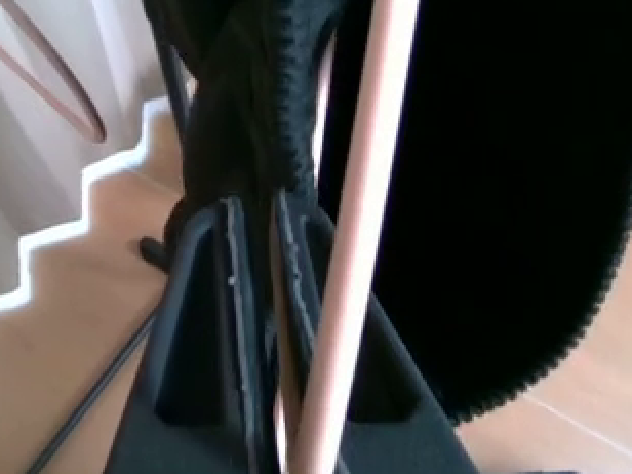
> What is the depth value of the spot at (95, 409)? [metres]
1.18
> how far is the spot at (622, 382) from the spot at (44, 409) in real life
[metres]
1.03
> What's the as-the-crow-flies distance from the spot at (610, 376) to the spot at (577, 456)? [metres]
0.16
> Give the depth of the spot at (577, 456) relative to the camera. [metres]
1.19
